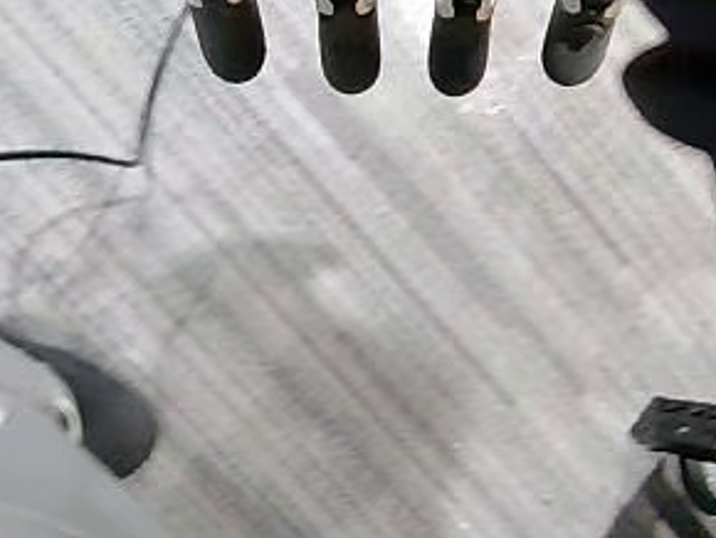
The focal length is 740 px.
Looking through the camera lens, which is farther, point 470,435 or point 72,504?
point 470,435

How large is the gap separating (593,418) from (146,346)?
387 mm

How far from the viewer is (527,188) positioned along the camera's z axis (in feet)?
2.173

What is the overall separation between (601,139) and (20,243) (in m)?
0.501

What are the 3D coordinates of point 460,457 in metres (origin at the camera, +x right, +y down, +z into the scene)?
(0.086, 0.157, 0.635)

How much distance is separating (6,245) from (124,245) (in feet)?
0.258

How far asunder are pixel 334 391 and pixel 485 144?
0.818 ft

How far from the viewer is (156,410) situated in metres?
0.568

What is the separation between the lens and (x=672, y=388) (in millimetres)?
693

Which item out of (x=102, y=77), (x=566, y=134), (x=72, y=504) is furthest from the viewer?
(x=566, y=134)

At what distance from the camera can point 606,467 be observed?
2.203ft

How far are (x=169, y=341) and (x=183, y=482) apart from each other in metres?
0.102

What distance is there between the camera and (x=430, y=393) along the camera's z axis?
0.629 meters

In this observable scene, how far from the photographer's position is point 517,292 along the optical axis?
0.654 meters

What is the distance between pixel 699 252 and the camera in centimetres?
71.1

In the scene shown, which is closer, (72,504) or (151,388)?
(72,504)

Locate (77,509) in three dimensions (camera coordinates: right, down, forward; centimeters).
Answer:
(-8.8, 7.6, 25.0)

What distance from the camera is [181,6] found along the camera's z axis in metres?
0.577

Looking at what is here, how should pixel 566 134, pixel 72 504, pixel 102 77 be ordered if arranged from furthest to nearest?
pixel 566 134, pixel 102 77, pixel 72 504

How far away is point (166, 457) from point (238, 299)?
0.406ft

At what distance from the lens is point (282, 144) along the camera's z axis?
60.1 cm

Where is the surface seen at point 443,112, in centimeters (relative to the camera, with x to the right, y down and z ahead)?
(7.5, -13.7, 64.2)
